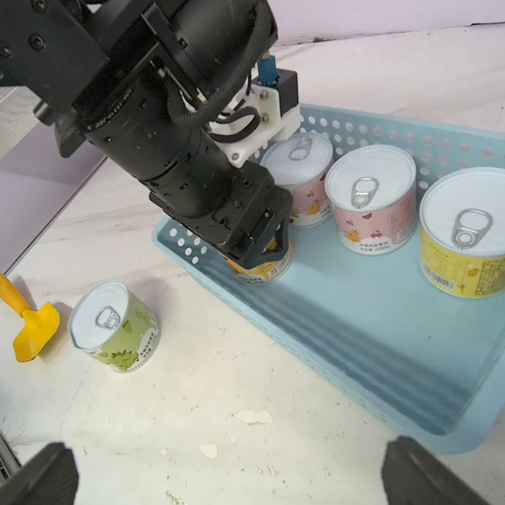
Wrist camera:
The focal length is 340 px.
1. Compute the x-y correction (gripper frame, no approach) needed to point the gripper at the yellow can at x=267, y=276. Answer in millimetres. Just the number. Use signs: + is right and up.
[40, -81]
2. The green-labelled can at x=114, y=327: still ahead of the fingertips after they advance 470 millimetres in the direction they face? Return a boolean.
False
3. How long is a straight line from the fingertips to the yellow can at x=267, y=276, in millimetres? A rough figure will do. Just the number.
261
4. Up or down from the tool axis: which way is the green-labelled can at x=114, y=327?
down
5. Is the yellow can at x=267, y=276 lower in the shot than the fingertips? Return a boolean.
False
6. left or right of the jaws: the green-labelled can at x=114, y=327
left
